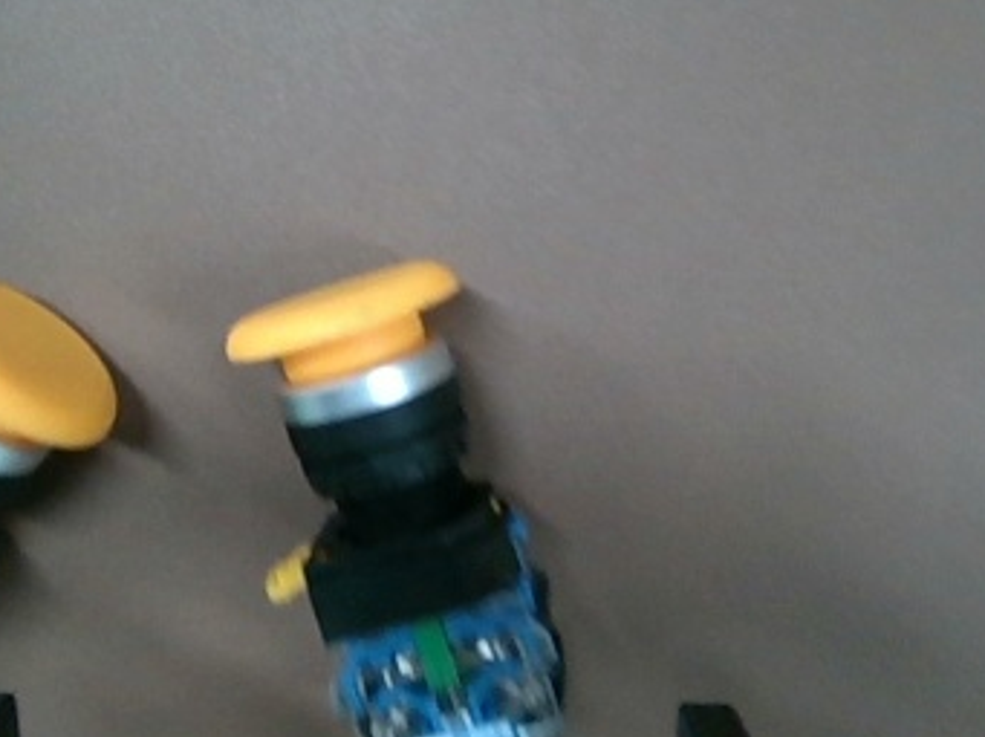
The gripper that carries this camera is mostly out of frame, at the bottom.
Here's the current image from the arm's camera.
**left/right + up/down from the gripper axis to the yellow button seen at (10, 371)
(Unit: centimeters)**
You'd move 5.5 cm left and 5.0 cm up.

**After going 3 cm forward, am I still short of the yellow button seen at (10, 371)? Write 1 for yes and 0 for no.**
0

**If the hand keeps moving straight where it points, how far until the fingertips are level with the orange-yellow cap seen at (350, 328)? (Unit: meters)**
0.013 m along the approach axis.

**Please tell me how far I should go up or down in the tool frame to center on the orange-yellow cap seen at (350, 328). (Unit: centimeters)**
Move the gripper 5.7 cm up.

